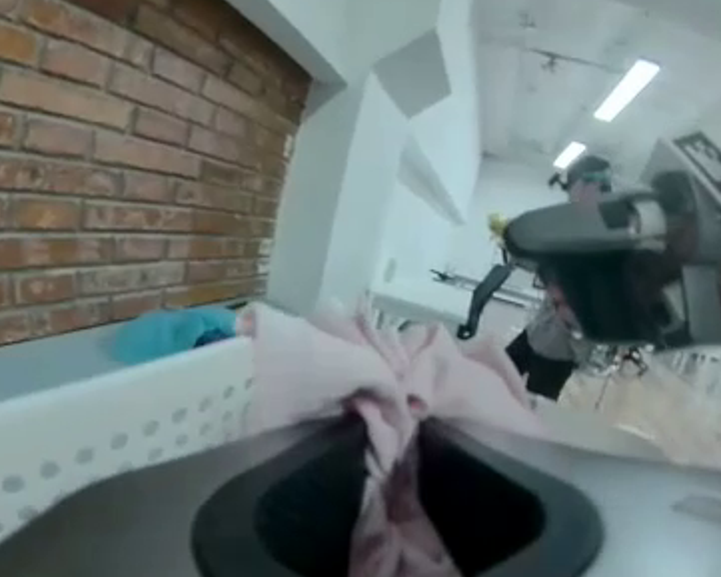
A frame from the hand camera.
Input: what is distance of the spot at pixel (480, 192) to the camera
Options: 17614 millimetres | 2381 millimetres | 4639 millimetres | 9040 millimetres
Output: 4639 millimetres
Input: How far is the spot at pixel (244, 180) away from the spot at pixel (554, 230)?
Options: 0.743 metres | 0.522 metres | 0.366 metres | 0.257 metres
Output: 0.743 metres
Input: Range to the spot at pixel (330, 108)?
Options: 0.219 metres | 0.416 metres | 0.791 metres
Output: 0.791 metres
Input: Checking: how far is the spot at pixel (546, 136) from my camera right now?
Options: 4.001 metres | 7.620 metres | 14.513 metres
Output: 4.001 metres
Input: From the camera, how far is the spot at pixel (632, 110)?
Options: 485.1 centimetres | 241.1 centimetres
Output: 241.1 centimetres
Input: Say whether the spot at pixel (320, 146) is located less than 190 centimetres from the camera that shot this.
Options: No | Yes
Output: Yes
